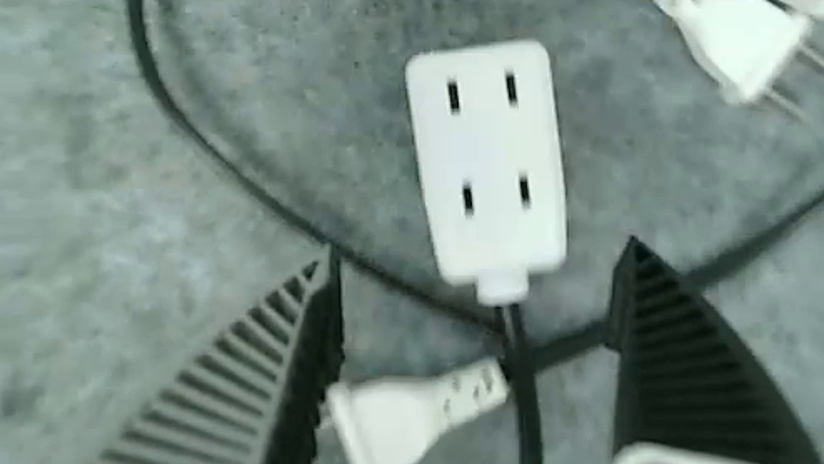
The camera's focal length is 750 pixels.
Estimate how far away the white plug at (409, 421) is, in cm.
17.1
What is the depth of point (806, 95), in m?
0.183
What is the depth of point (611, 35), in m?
0.177
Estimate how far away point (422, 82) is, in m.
0.157
